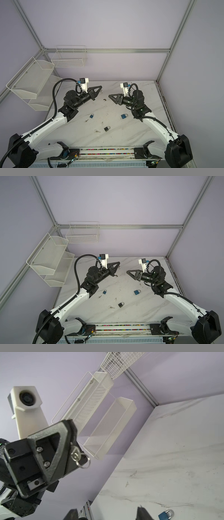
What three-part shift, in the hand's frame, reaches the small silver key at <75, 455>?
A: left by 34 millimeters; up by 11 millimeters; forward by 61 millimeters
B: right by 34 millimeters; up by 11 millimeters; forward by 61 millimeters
A
